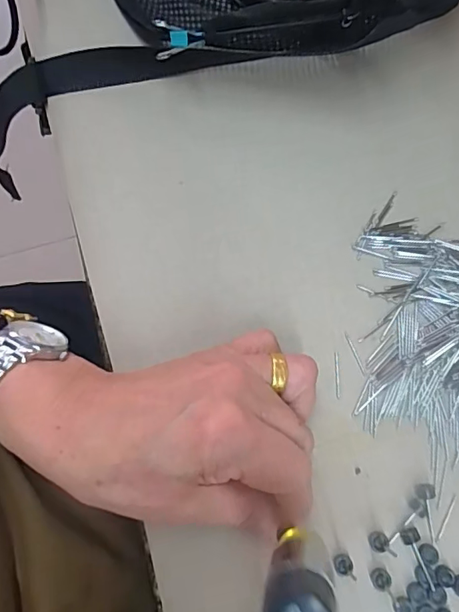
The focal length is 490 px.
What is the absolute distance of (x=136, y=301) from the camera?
0.926ft

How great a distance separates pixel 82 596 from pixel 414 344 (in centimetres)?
21.4

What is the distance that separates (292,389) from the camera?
0.237m

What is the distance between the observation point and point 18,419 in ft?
0.727

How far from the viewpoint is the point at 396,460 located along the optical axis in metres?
0.256

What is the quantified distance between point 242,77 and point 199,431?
0.229 metres

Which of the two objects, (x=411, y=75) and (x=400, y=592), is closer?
(x=400, y=592)

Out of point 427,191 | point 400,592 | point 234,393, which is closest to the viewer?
point 234,393

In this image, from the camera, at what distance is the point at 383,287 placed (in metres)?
0.275

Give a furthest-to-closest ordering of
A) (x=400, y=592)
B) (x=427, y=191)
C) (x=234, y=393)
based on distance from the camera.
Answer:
1. (x=427, y=191)
2. (x=400, y=592)
3. (x=234, y=393)

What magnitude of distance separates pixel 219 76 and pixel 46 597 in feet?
1.001

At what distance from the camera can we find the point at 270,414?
0.724ft

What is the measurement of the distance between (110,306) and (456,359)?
194mm

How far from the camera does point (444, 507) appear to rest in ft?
0.823

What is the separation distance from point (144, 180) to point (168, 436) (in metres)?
0.159

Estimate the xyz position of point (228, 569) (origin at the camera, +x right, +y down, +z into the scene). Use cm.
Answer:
(0.0, 13.4, 26.0)

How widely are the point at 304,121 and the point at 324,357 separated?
0.145m

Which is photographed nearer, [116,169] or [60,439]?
[60,439]

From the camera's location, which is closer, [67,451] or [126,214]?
[67,451]

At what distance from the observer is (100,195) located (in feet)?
0.960

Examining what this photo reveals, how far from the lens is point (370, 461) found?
257 mm

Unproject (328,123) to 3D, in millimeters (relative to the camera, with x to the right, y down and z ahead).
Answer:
(62, -114, 295)

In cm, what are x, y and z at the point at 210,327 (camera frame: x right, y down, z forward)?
(-1.0, 1.1, 27.7)
